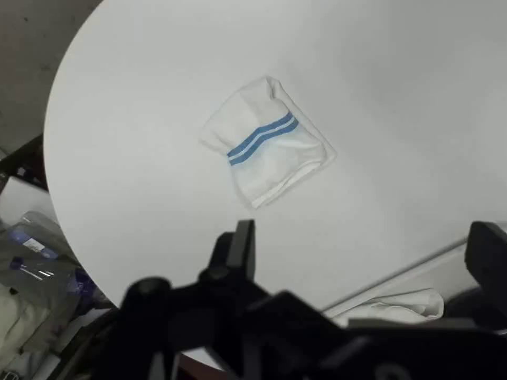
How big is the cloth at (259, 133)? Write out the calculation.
True size: about 16.9 cm
Endpoints: (232, 95), (294, 184)
Apparent size = sqrt((294 - 232)^2 + (184 - 95)^2) = 108 px
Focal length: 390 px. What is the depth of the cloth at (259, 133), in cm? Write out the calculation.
Distance from the camera = focal length * true size / apparent size = 390 * 16.9 / 108 = 61.0 cm
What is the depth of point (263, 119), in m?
0.586
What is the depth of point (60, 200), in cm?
71.6
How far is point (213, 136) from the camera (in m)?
0.613
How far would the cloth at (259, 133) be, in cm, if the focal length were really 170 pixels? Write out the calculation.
Distance from the camera = focal length * true size / apparent size = 170 * 16.9 / 108 = 26.6 cm
